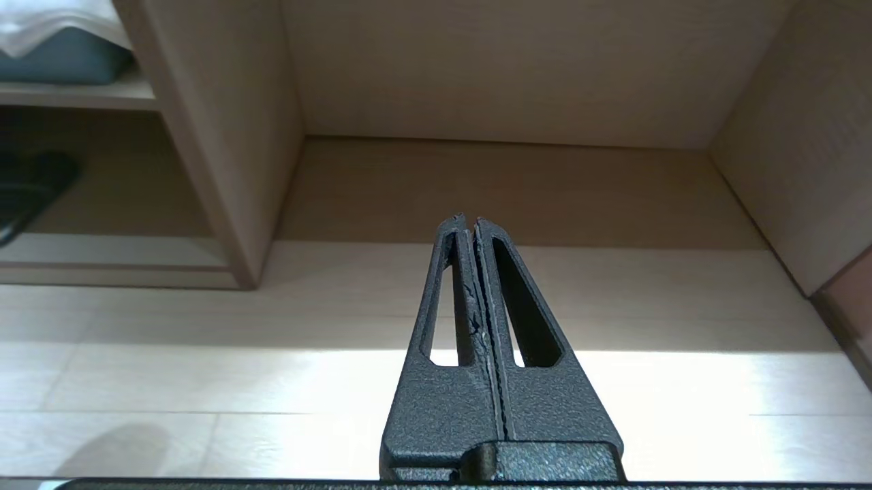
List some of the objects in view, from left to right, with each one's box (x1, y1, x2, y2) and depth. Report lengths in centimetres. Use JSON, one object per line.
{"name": "black object", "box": [0, 152, 79, 247], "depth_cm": 89.2}
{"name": "blue-gray storage box", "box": [0, 27, 133, 84], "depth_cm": 55.1}

